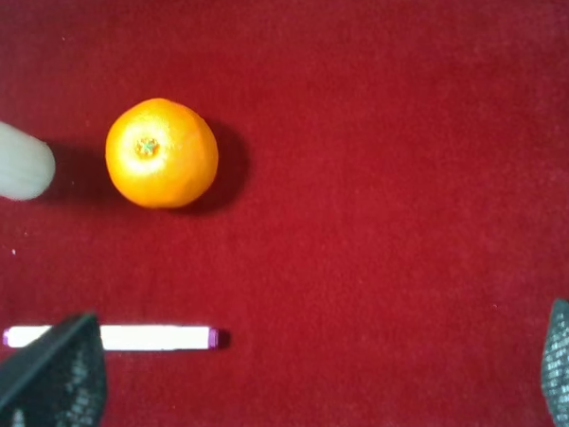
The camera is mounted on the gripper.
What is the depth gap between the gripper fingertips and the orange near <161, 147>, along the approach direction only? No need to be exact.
0.26 m

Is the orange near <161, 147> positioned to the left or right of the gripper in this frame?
left

